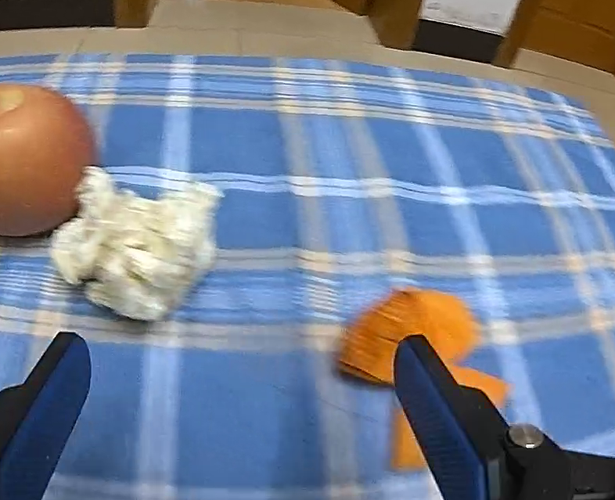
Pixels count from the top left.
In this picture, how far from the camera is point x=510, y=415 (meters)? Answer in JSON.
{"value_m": 0.185}

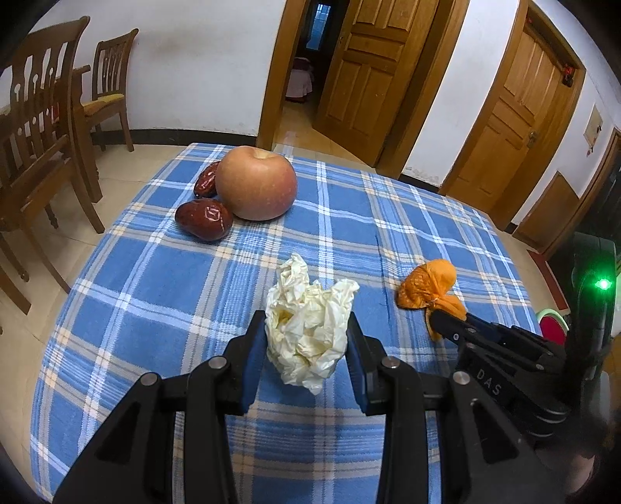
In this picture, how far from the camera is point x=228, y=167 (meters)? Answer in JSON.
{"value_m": 0.180}

